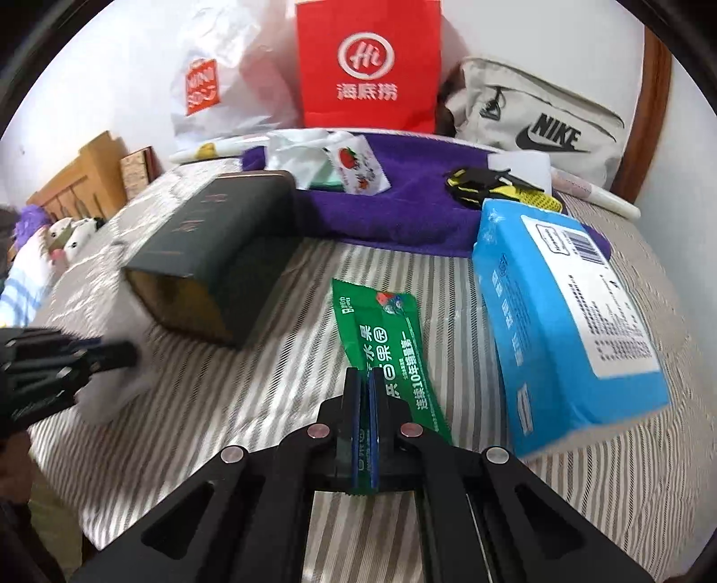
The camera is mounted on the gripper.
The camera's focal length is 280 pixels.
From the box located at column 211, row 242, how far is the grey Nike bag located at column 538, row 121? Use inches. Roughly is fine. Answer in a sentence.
That's roughly 18 inches.
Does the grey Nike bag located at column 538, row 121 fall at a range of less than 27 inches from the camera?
Yes
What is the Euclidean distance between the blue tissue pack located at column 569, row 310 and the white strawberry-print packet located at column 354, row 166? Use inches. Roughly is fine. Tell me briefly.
About 9 inches apart.
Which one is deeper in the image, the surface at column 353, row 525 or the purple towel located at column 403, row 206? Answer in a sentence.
I'd go with the purple towel located at column 403, row 206.
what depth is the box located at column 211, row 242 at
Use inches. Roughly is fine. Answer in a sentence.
The camera is 5 inches from the box located at column 211, row 242.
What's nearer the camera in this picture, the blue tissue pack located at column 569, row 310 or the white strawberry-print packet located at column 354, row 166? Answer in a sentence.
The blue tissue pack is nearer the lens.
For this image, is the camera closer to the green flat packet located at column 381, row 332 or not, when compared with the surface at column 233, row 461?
No
